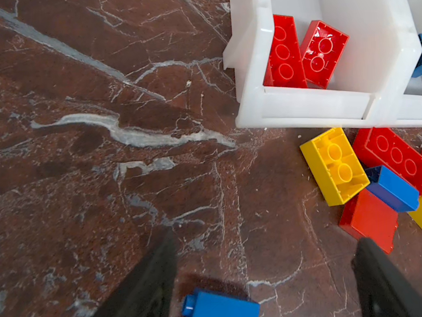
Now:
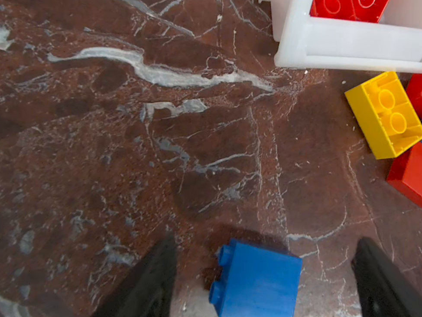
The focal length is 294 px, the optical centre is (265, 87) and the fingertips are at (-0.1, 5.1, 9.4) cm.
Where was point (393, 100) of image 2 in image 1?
[340, 153]
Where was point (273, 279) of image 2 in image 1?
out of view
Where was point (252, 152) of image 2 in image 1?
[216, 205]
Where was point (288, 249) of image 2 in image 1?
[248, 295]
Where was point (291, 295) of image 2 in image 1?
out of view
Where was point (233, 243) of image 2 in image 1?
[196, 293]
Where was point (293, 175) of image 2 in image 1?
[254, 224]
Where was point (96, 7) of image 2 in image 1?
[78, 77]
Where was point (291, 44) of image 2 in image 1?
[249, 110]
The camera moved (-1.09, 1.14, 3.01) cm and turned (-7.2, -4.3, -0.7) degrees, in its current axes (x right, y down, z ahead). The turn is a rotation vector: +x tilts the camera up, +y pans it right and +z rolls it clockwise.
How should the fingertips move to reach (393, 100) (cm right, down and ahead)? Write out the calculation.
In image 1: (340, 153)
Lens distortion: small
With the camera's turn undone = (340, 153) rotated by (7.2, 4.3, 0.7) degrees = (362, 117)
Parallax in x = 362 - 393 = -31 px
Pixels from centre = 362 - 265 = 97 px
Depth = (focal length · move right - pixels from centre · move ahead) / parallax = (294 · (-1.09) - 97 · 3.01) / (-31) = (-320.46 - 291.97) / (-31) = -612.43 / (-31) = 19.8 cm
Right of the camera = (x - centre x) · depth / focal length = (393 - 265) · 19.8 / 294 = 8.6 cm
Down from the camera = (y - centre y) · depth / focal length = (100 - 87) · 19.8 / 294 = 0.9 cm
From the fingertips = (right, down, depth) - fingertips = (8.6, 0.9, 19.8) - (-0.1, 5.1, 9.4) = (8.7, -4.2, 10.4) cm
Is that point where the fingertips would close? no
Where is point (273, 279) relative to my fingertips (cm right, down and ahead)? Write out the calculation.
In image 1: out of view, so can't triangulate
Estimated depth ≈ 15.1 cm
Right of the camera ≈ 0.4 cm
Down from the camera ≈ 9.2 cm
From the fingertips = (right, down, depth) - fingertips = (0.4, 9.2, 15.1) - (-0.1, 5.1, 9.4) = (0.5, 4.1, 5.7) cm
Is that point where the fingertips would close? no
